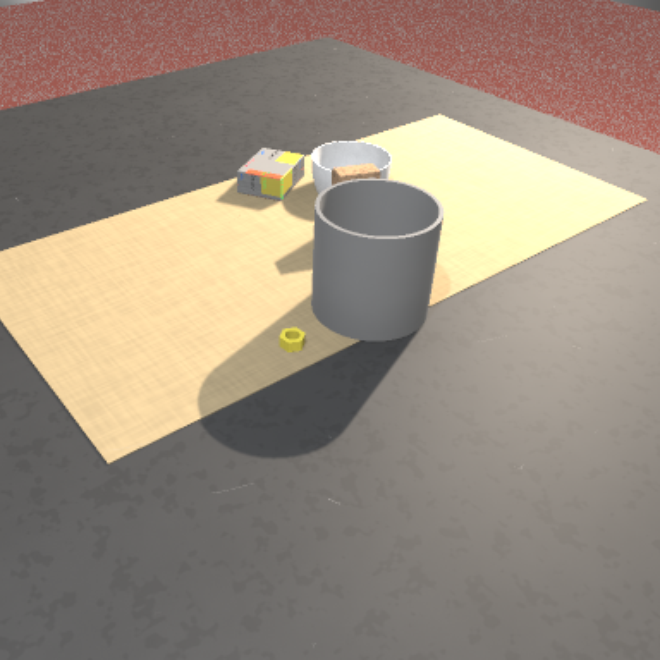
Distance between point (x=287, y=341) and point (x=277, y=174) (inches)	9.0
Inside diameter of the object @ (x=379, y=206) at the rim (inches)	3.2
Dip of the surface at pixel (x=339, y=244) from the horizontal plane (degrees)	90
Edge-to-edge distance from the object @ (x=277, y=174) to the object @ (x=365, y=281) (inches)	5.3
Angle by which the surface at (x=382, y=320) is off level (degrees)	90
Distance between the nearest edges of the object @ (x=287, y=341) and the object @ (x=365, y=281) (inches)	0.9
